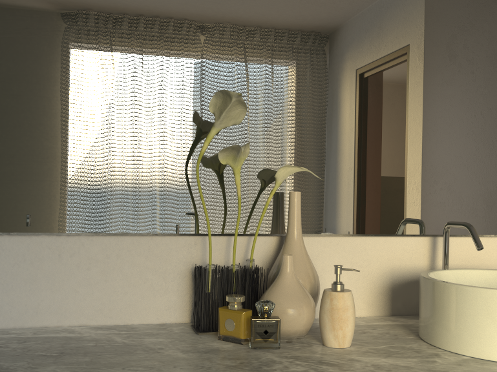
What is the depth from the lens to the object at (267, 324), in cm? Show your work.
Opposite edges: (265, 299), (264, 348)
Real size across the view ≈ 9.3 cm
Size in pixels = √((265 − 264)² + (348 − 299)²) = 49 px
Focal length ≈ 570 px
Distance from the camera = focal length × real size / size in pixels = 570 × 9.3 / 49 = 108.2 cm
